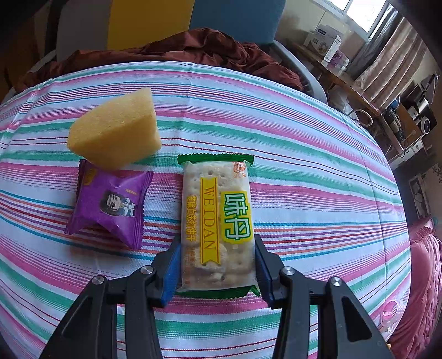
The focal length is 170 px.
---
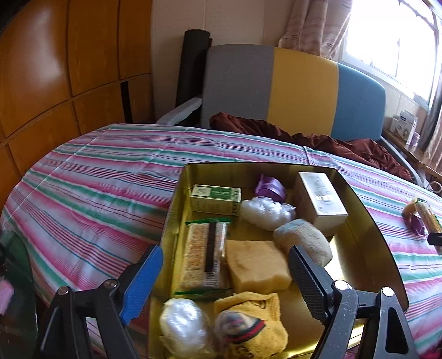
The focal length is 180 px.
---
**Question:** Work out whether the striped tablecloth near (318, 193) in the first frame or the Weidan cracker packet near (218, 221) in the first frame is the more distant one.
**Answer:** The striped tablecloth.

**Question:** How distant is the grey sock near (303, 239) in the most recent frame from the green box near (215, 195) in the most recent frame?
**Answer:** 13.2 cm.

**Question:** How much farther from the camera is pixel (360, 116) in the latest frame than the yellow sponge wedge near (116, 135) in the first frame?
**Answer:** 68.9 cm.

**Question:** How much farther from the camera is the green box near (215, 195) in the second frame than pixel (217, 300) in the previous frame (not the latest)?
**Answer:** 15.1 cm.

